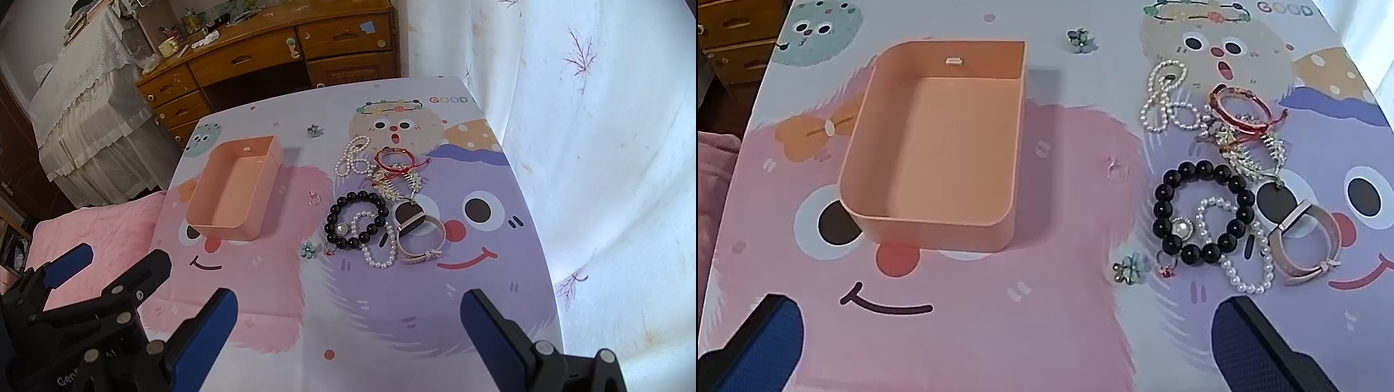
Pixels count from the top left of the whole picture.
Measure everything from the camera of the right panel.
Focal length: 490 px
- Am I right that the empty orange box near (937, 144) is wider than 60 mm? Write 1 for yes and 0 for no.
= 1
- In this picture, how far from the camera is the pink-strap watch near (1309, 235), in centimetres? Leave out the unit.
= 34.1
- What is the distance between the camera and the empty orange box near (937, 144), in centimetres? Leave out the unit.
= 41.1
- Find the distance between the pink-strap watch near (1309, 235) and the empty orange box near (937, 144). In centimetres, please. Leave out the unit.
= 32.5
